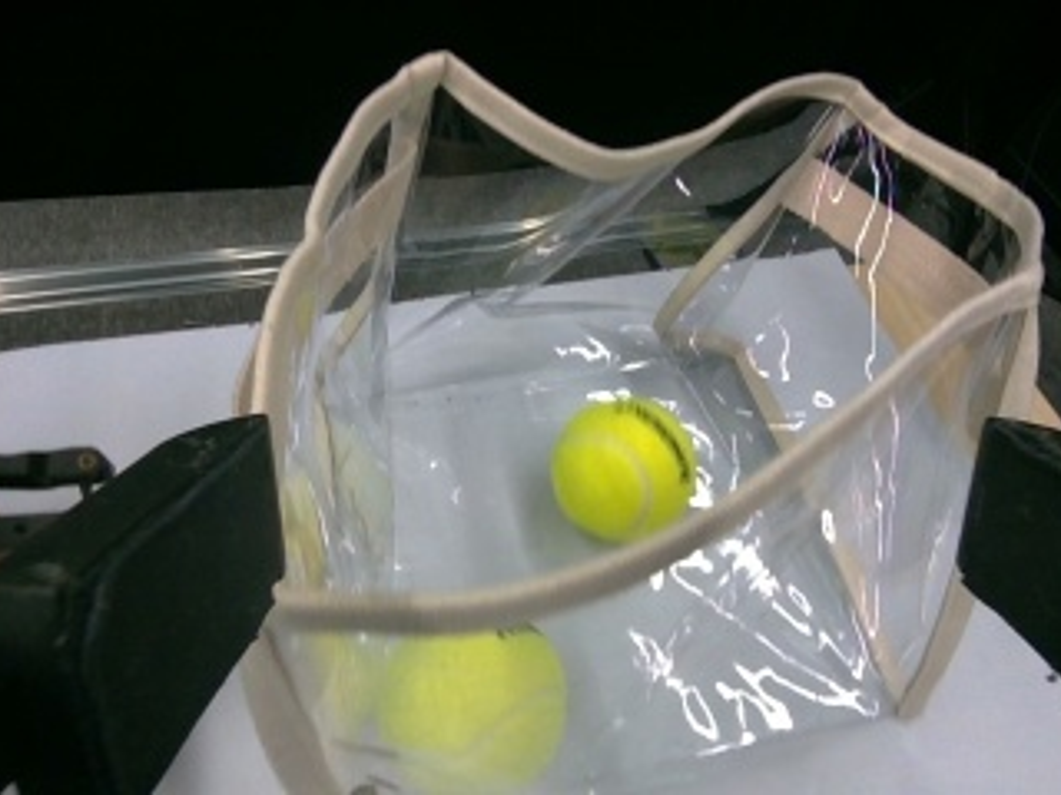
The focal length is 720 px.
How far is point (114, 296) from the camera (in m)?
1.246
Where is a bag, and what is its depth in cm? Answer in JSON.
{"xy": [767, 273], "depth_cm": 46.7}
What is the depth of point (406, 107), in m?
0.232
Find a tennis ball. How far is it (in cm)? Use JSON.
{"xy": [621, 455], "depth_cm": 31.7}
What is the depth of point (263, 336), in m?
0.139
